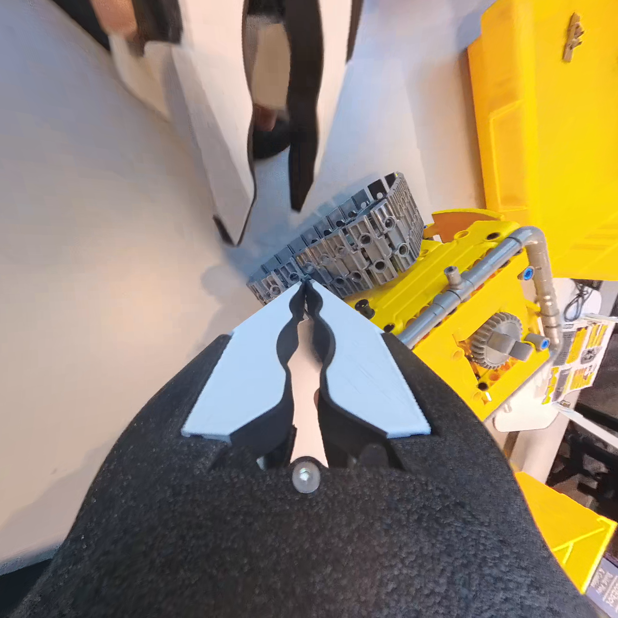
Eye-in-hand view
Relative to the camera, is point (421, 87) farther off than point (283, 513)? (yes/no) Yes.
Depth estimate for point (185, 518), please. 5 centimetres.
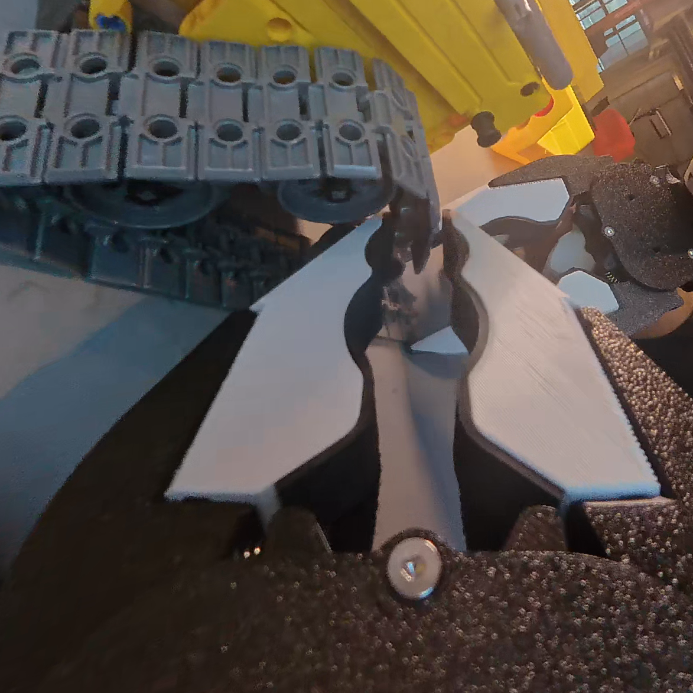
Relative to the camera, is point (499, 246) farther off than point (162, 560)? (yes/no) Yes.
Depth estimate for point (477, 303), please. 10 centimetres.
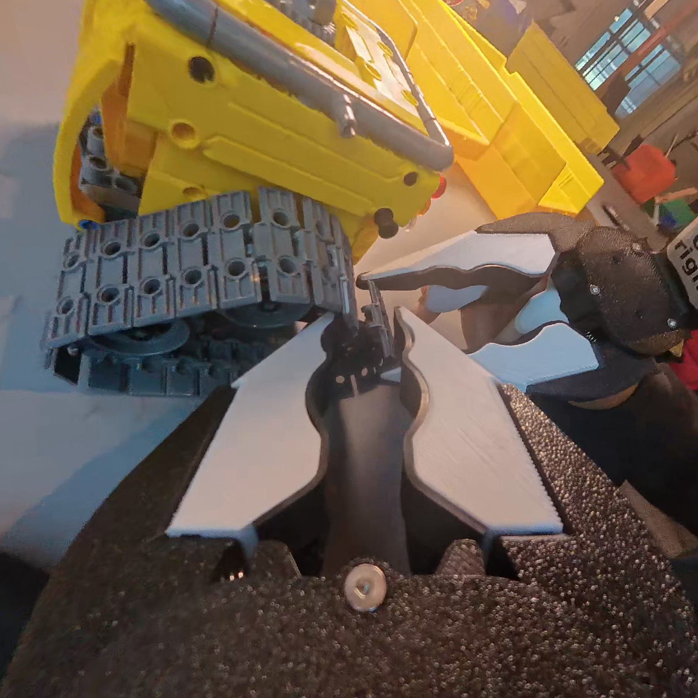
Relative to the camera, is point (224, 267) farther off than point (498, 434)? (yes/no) Yes.
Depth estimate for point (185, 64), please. 8 centimetres.
